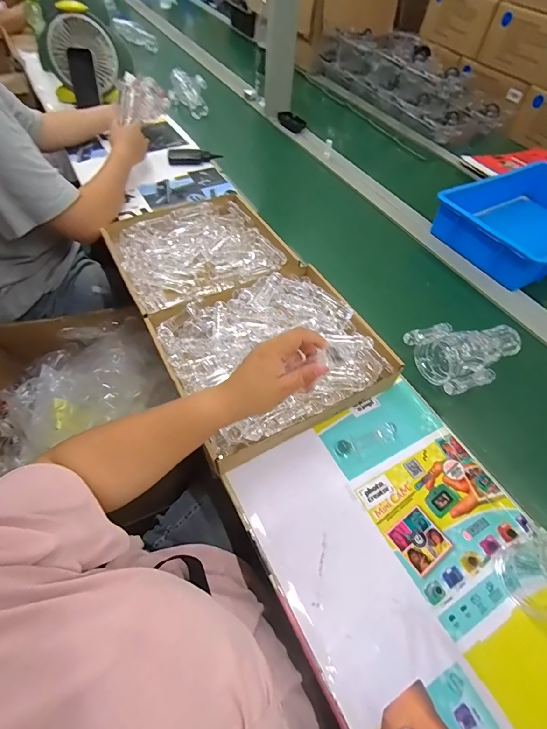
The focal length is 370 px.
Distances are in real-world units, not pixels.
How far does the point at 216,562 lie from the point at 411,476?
11.86 inches

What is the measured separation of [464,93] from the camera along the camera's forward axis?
136.6 centimetres

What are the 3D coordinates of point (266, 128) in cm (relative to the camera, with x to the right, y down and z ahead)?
(-2.4, -82.7, 128.0)

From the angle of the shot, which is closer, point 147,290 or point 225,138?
point 147,290

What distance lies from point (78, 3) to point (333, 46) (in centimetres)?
91.2

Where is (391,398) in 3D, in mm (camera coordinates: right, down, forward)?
(189, 54, 585)

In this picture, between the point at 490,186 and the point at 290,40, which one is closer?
the point at 490,186

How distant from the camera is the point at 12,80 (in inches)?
48.71

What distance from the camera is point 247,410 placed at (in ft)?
1.318

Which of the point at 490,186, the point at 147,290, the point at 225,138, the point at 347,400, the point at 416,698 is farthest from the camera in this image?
the point at 225,138

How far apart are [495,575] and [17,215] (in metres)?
0.957

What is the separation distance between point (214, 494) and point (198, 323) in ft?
0.966

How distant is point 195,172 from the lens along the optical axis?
3.246 feet

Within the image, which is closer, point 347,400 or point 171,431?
point 171,431

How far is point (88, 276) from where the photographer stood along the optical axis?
36.95 inches

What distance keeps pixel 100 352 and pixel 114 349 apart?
0.119 ft

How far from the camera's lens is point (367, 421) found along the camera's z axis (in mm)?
557

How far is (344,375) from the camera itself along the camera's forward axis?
0.553 metres

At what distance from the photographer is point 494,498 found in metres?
0.501

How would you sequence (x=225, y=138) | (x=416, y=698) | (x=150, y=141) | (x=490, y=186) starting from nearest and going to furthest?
(x=416, y=698) < (x=490, y=186) < (x=150, y=141) < (x=225, y=138)

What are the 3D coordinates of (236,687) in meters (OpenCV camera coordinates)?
(-0.027, 0.239, 0.270)

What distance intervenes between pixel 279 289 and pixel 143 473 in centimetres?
35.9

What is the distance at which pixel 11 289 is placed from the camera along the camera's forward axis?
829 mm
